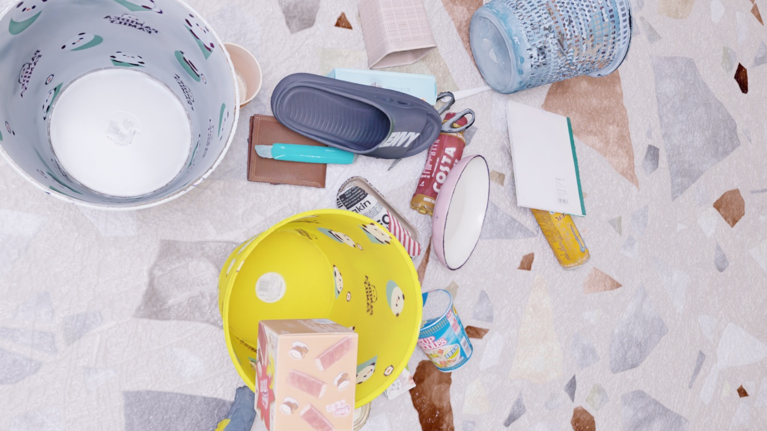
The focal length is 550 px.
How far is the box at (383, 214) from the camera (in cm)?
88.2
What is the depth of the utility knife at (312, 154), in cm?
82.0
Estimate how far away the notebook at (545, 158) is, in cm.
99.8
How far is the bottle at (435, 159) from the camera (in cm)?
92.2
